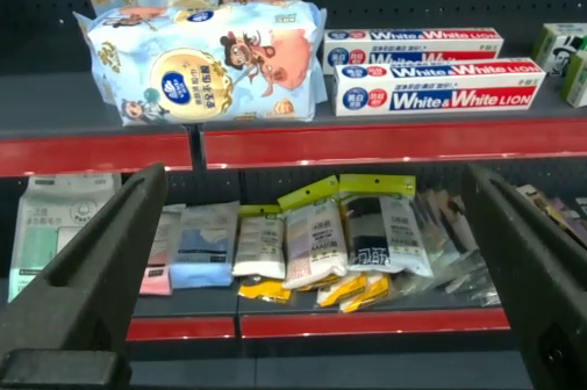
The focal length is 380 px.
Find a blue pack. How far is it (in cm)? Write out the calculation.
Pixel: (219, 63)
Opposite edges: (205, 9), (208, 119)
Size in pixels = sqrt((208 - 205)^2 + (119 - 9)^2) = 110 px
Actual size: about 10.4 cm
Depth = focal length * actual size / size in pixels = 380 * 10.4 / 110 = 35.9 cm
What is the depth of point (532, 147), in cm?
41.6
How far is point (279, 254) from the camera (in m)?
0.757
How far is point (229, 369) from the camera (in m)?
1.010
